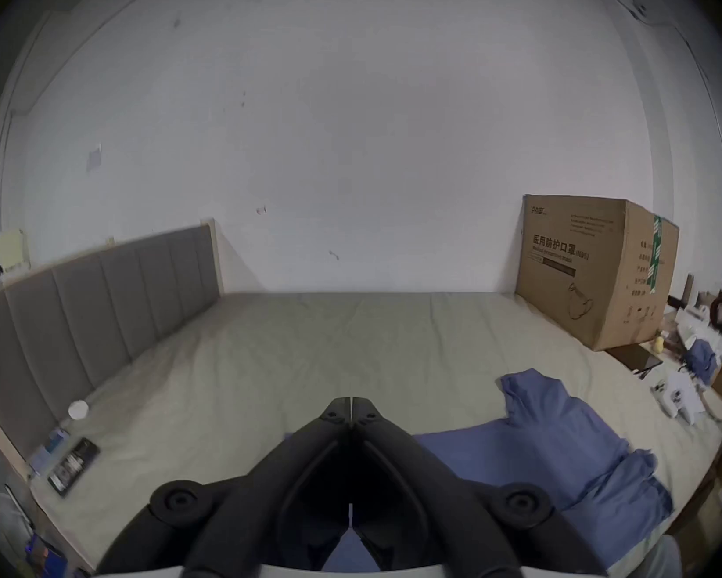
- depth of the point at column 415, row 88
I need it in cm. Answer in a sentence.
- It's about 85.5 cm away.
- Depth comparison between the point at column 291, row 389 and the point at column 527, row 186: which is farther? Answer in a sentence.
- I think the point at column 527, row 186.
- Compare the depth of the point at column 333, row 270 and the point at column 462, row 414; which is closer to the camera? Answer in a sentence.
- That would be the point at column 462, row 414.
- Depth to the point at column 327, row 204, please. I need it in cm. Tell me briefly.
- Looks like 104.1 cm.
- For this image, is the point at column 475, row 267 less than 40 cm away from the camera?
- No.
